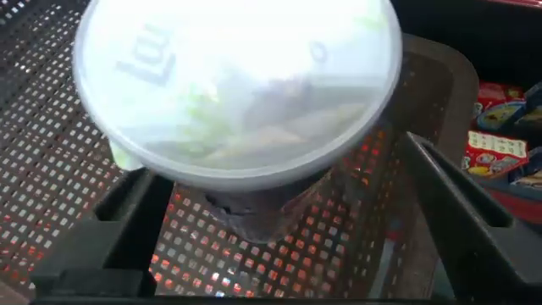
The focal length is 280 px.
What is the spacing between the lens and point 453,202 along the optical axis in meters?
0.088

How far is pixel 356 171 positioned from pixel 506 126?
446mm

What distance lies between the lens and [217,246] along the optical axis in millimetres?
249

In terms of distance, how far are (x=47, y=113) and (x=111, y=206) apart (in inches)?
11.05

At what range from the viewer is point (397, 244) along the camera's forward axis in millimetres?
179

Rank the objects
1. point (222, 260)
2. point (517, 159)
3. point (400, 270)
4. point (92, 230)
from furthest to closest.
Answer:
point (517, 159), point (222, 260), point (400, 270), point (92, 230)

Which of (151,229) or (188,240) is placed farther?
(188,240)

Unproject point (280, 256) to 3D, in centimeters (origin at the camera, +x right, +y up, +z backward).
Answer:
(1.0, -8.7, -24.7)

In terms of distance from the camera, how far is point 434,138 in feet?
0.665

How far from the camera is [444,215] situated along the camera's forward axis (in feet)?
0.307

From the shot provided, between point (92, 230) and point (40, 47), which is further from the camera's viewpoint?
point (40, 47)

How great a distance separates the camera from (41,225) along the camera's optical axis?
0.258 m

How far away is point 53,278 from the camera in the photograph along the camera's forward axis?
0.064m

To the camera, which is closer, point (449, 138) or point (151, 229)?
point (151, 229)

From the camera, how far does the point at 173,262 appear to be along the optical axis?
0.809 feet

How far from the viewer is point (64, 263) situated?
6.8 centimetres

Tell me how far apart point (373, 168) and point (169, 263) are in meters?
0.203

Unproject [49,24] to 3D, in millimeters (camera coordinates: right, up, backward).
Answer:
(-250, 152, -315)

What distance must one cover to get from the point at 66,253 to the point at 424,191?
0.117 meters

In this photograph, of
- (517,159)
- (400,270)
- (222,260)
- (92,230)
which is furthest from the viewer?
(517,159)

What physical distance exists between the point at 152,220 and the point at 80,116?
256mm

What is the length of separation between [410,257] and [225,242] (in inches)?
5.92

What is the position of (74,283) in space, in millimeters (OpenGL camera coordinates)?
(-44, -29, -63)
